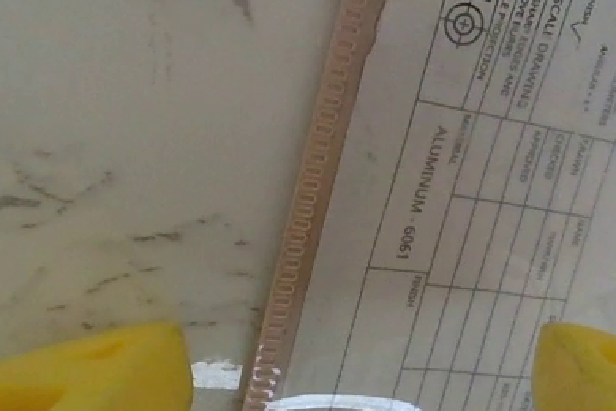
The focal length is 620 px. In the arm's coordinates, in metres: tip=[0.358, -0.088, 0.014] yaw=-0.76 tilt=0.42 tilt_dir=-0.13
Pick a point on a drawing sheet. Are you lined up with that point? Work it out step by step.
Drawing sheet: at (607, 122)
Going straight down, the gripper lands at: (351, 337)
Offset right in the image ~ 0.045 m
Offset up in the image ~ 0.033 m
Image right, in the arm's axes = (cos(yaw), sin(yaw)) = (cos(-0.76), sin(-0.76)) = (0.725, -0.689)
Image up, in the arm's axes = (-sin(yaw), cos(yaw)) = (0.689, 0.725)
Move = offset right * image right + offset up * image up = 0.045 * (0.725, -0.689) + 0.033 * (0.689, 0.725) = (0.055, -0.007) m
Goal = tip + move = (0.358, -0.088) + (0.055, -0.007) = (0.413, -0.095) m
Distance to move = sqrt(0.055**2 + (-0.007)**2) = 0.055 m
Lined up (within 0.02 m)? 0.055 >= 0.02, so no
